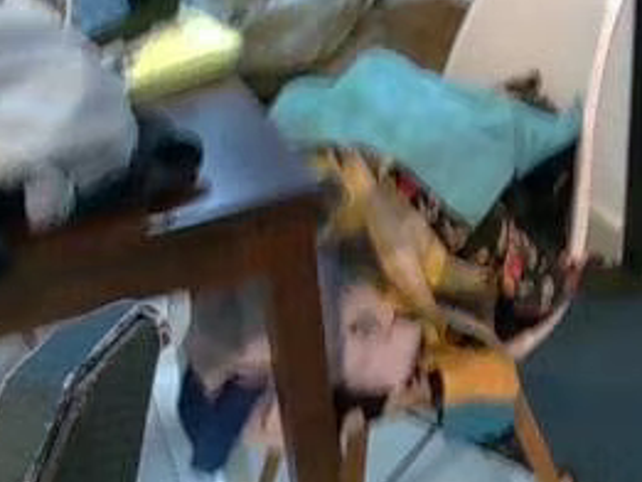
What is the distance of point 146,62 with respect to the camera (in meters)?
0.94

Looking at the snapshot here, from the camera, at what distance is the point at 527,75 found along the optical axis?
111.4 centimetres

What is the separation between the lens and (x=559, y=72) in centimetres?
107.6

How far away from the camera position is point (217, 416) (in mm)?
1051

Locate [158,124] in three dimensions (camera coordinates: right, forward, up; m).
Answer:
(-0.120, 0.754, 0.088)

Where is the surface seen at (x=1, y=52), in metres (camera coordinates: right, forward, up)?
(-0.217, 0.696, 0.129)

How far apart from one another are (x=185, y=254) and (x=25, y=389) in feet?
2.04

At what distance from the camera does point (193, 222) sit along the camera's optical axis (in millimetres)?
701

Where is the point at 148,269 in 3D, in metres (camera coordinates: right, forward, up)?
(-0.117, 0.699, -0.018)

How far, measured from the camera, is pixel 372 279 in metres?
0.96

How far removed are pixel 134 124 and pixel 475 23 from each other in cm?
60.0

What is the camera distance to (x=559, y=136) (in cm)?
100.8

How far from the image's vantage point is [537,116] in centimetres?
103.3

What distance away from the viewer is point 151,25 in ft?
3.17
